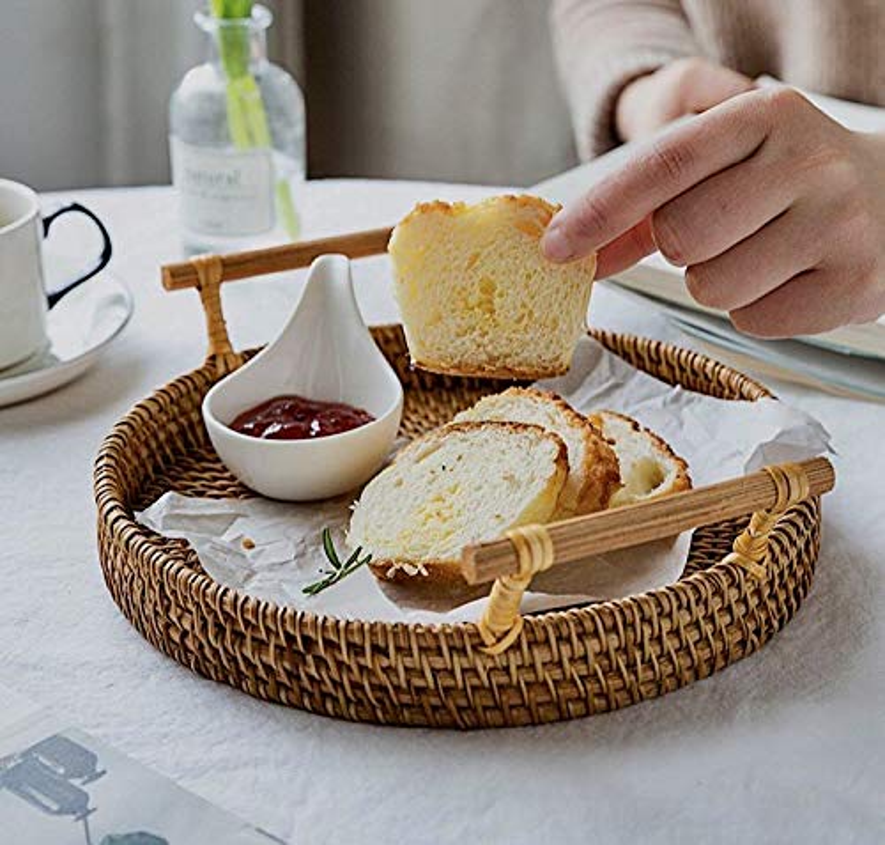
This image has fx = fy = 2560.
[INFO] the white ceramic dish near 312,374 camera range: 0.94 m.
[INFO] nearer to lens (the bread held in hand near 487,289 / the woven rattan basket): The woven rattan basket.
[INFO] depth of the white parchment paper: 0.81 m.
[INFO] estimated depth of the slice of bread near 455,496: 0.83 m.
